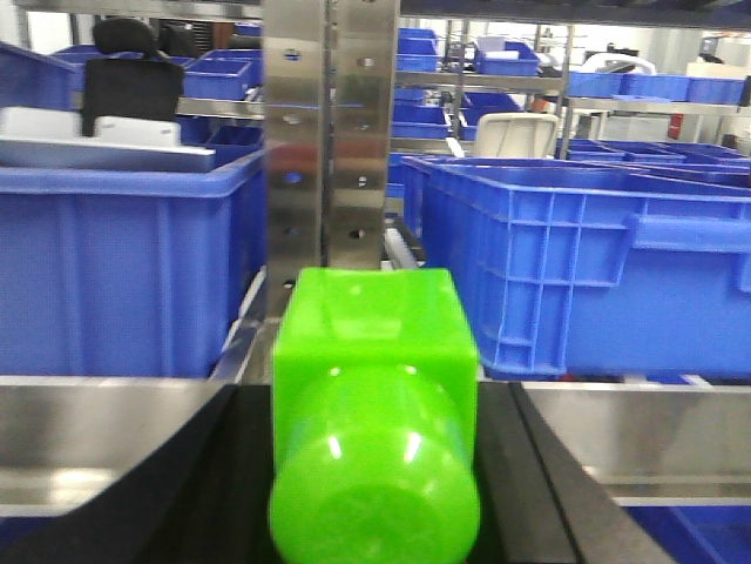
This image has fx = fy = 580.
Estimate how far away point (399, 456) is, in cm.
7.4
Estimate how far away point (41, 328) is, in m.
0.410
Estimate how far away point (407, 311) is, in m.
0.096
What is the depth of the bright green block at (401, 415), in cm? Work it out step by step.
Actual span ≈ 3.0 cm
Opposite edges: (273, 415), (477, 415)
Apparent span = 477 - 273 = 204 px
Depth = focal length · actual span / apparent span = 580 · 3.0 / 204 = 8.5 cm
